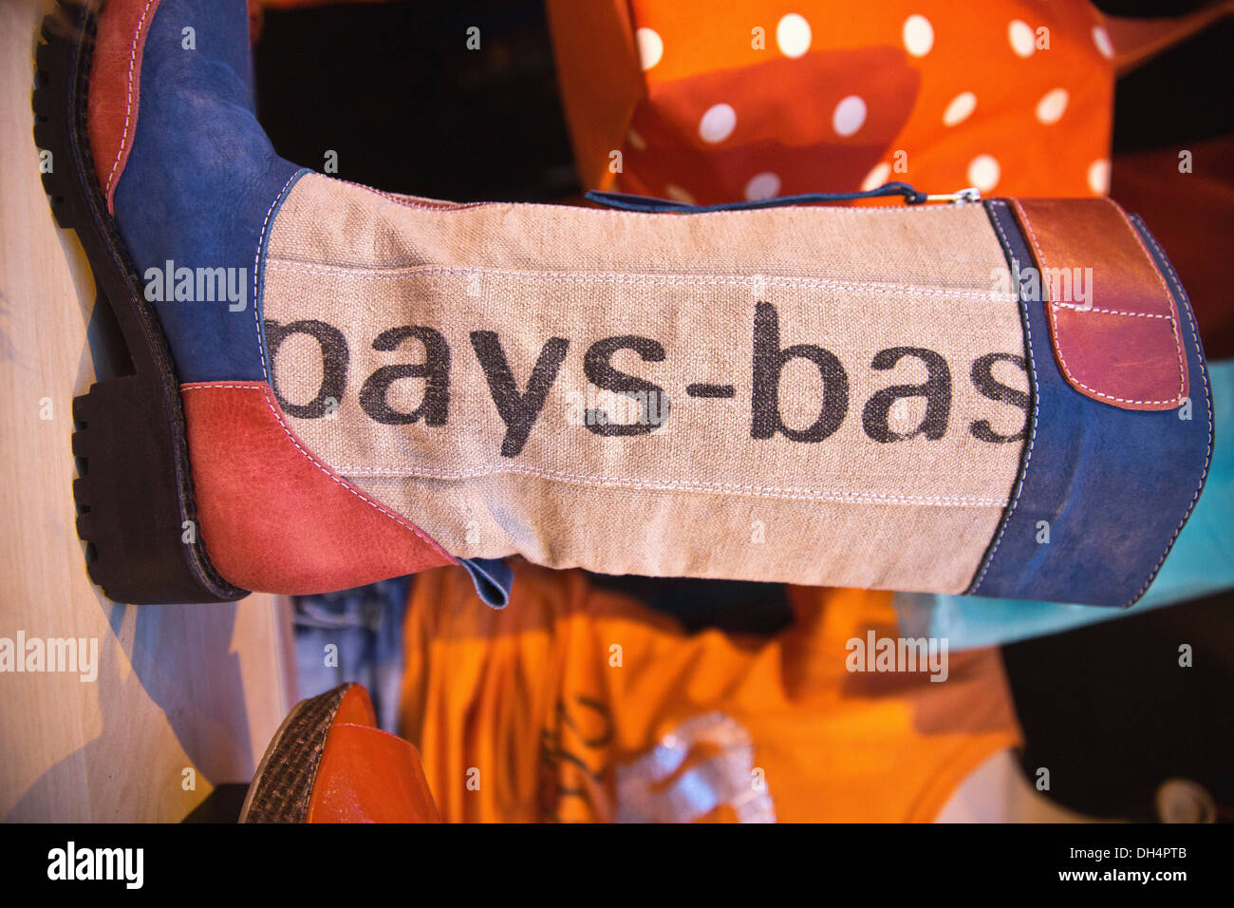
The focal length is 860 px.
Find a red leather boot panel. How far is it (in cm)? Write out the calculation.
Position in the image: (285, 503)
Edges: (181, 394), (386, 577)
Apparent size = √((386 − 181)² + (577 − 394)²) = 275 px
Real size ≈ 10.1 cm
Depth = focal length × real size ÷ apparent size = 860 × 10.1 ÷ 275 = 31.6 cm
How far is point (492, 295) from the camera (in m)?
0.308
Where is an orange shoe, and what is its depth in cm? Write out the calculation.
Position in the image: (338, 767)
Edges: (257, 767), (422, 772)
Apparent size = √((422 − 257)² + (772 − 767)²) = 165 px
Real size ≈ 6.2 cm
Depth = focal length × real size ÷ apparent size = 860 × 6.2 ÷ 165 = 32.3 cm
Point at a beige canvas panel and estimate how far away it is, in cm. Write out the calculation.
Position in the image: (702, 342)
Edges: (264, 312), (1017, 428)
Apparent size = √((1017 − 264)² + (428 − 312)²) = 762 px
Real size ≈ 27.6 cm
Depth = focal length × real size ÷ apparent size = 860 × 27.6 ÷ 762 = 31.1 cm
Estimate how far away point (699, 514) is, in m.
0.318
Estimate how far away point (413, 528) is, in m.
0.325
